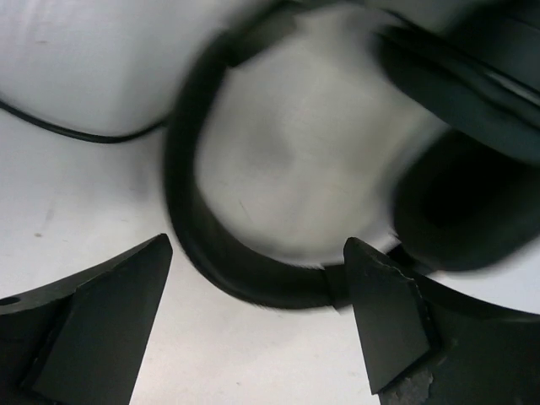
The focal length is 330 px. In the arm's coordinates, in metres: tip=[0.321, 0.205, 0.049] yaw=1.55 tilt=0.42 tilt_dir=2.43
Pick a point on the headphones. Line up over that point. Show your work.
Headphones: at (466, 211)
Where the gripper would land: (240, 202)
Gap right in the image ≈ 0.094 m
Gap up in the image ≈ 0.013 m (as if seen from straight overhead; perspective puts the point's pixel below the landing spot)
Image right, in the arm's axes = (cos(yaw), sin(yaw)) = (cos(1.55), sin(1.55)) = (0.021, 1.000)
Image up, in the arm's axes = (-sin(yaw), cos(yaw)) = (-1.000, 0.021)
Move = gap right × image right + gap up × image up = 0.094 × (0.021, 1.000) + 0.013 × (-1.000, 0.021) = (-0.011, 0.094) m
Target = tip + move = (0.321, 0.205) + (-0.011, 0.094) = (0.310, 0.299) m
Distance to move = √((-0.011)² + 0.094²) = 0.095 m
Lined up before moving (within 0.02 m)? 0.095 ≥ 0.02, so no
